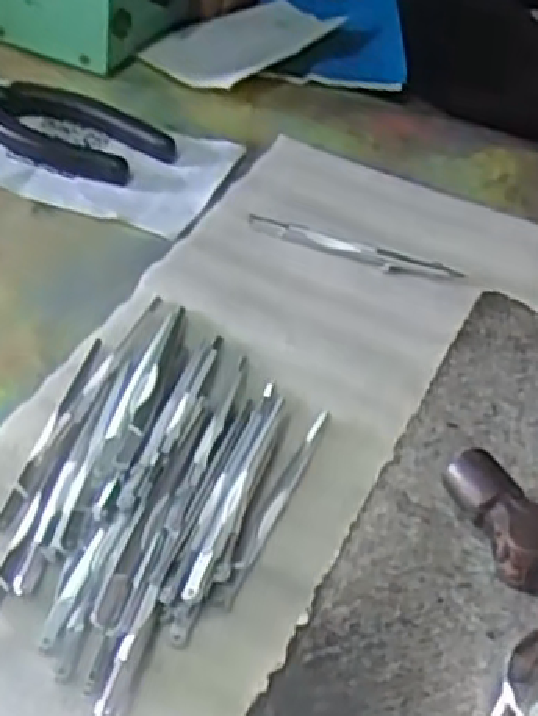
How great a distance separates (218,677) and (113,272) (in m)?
0.22

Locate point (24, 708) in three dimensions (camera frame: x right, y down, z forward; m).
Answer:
(-0.080, 0.115, 0.329)

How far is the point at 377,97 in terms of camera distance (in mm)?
606

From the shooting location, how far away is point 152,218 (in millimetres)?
519

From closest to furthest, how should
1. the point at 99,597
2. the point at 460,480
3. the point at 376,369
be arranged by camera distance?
1. the point at 460,480
2. the point at 99,597
3. the point at 376,369

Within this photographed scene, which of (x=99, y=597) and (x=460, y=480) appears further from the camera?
(x=99, y=597)

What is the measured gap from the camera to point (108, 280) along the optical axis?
486mm

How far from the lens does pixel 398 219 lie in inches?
20.47

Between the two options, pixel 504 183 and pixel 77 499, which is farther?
pixel 504 183

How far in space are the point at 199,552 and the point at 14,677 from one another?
0.244 feet

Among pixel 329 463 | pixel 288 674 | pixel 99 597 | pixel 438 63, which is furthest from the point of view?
pixel 438 63

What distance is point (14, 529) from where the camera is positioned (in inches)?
14.87

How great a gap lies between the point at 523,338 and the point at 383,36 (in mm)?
314

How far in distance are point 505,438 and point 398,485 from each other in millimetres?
44

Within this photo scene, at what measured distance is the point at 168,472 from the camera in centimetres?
38.5

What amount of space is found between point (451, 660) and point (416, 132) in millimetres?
362

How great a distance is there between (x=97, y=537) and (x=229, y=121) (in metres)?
0.30

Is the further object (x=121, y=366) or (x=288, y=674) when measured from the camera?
(x=121, y=366)

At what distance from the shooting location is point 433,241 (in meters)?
0.51

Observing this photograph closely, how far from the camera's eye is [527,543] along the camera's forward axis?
29.0cm

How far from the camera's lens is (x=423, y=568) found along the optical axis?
1.009 ft

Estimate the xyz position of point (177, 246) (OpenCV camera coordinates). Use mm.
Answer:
(-45, -54, 501)

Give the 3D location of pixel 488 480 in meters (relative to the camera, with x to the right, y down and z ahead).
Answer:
(0.068, 0.038, 0.311)
